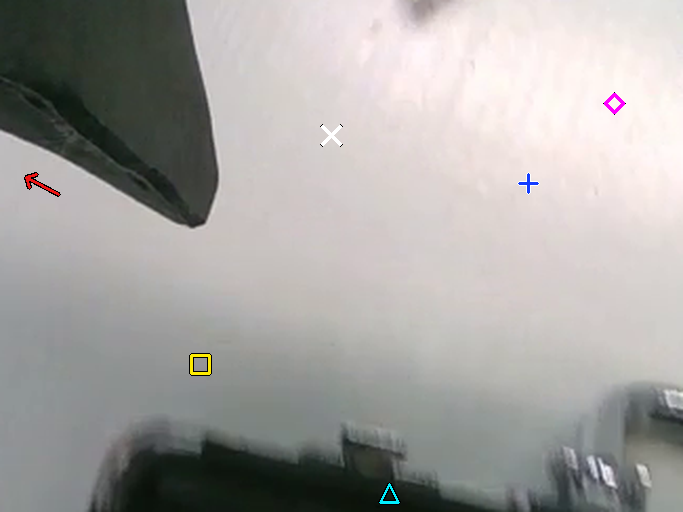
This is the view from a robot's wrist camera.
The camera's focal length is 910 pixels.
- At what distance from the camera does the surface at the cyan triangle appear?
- 17 centimetres
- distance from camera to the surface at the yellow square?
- 22 centimetres
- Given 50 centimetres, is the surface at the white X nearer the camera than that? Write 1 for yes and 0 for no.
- 1
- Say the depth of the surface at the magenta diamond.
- 23 centimetres
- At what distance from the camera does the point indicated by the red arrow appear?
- 24 centimetres
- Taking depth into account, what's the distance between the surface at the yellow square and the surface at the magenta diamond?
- 12 centimetres
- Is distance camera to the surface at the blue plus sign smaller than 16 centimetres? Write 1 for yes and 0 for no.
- 0
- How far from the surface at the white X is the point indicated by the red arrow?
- 8 centimetres
